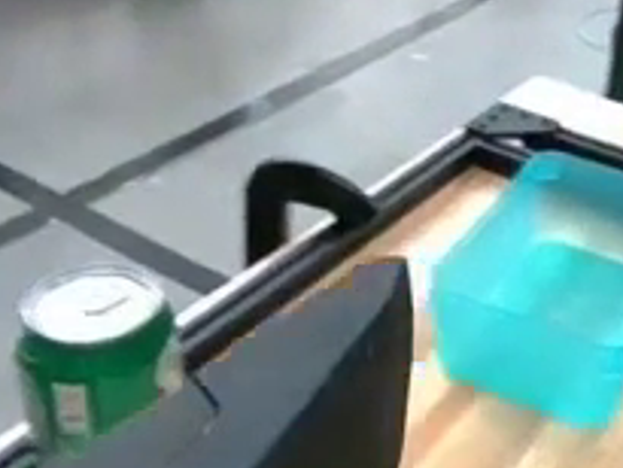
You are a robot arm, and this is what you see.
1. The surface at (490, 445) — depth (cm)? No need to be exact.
Approx. 54 centimeters
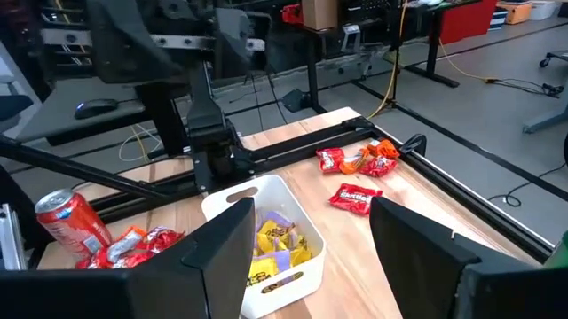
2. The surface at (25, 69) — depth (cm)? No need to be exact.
Approx. 263 centimeters
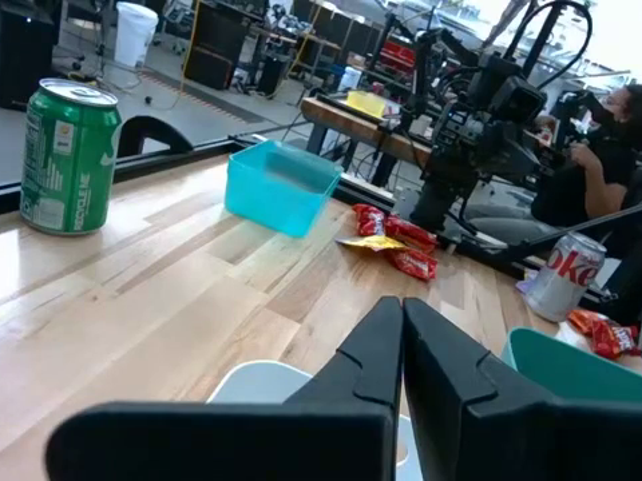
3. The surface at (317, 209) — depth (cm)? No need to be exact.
Approx. 55 centimeters
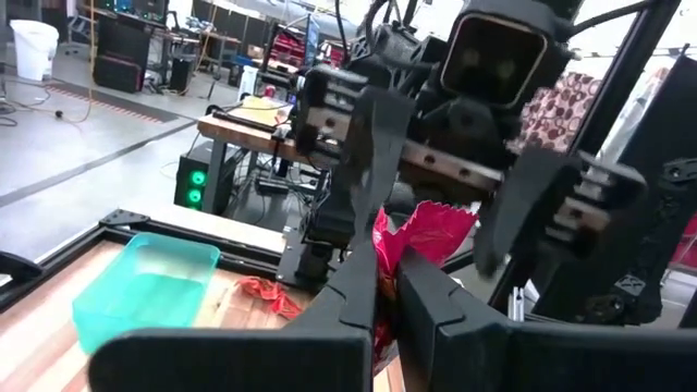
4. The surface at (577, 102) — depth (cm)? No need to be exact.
Approx. 319 centimeters
